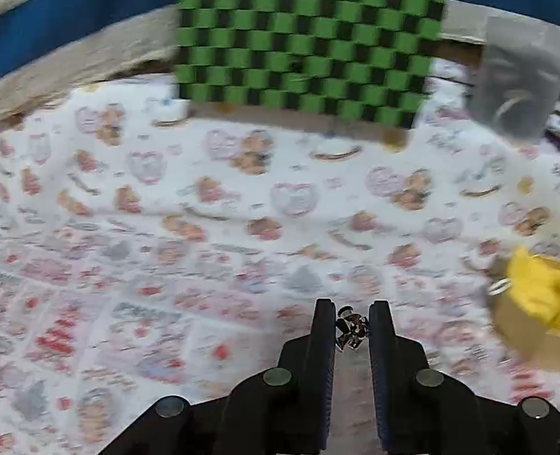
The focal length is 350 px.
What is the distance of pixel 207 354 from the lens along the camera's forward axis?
221mm

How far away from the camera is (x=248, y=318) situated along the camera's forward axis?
0.252 meters

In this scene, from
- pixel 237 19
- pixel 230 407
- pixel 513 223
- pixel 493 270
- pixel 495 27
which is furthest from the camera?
pixel 493 270

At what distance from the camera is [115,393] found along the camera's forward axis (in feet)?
0.605

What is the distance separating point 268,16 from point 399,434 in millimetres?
222

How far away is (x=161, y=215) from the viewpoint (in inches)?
12.37

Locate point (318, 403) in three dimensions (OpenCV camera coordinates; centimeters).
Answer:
(0.7, 3.9, 7.1)

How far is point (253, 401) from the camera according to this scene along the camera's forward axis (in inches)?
2.67

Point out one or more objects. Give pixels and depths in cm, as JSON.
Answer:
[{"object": "small dark trinket", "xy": [350, 330], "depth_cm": 12.9}]

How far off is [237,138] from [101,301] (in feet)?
0.547

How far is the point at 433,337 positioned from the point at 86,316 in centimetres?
26.9

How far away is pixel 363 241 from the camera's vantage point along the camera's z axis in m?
0.306

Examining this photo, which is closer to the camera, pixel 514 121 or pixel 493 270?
pixel 514 121

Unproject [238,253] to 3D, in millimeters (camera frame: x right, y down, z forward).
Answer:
(-38, 23, 314)

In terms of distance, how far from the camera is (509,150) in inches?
9.40

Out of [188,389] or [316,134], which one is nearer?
[188,389]

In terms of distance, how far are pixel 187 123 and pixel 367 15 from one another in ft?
0.513

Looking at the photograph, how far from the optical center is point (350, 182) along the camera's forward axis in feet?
0.893
